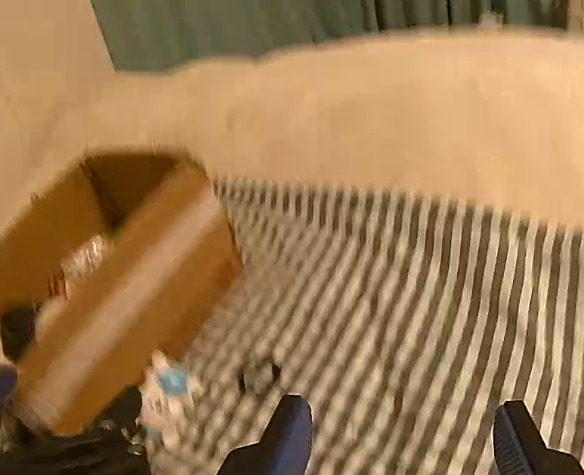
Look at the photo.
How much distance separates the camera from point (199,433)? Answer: Approx. 14.5 inches.
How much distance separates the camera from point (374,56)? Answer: Approx. 26.8 inches.
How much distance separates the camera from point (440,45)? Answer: Approx. 25.0 inches.
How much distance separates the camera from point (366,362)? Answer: Approx. 14.8 inches.
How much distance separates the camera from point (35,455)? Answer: Approx. 5.7 inches.
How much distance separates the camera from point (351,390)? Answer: Approx. 14.2 inches.
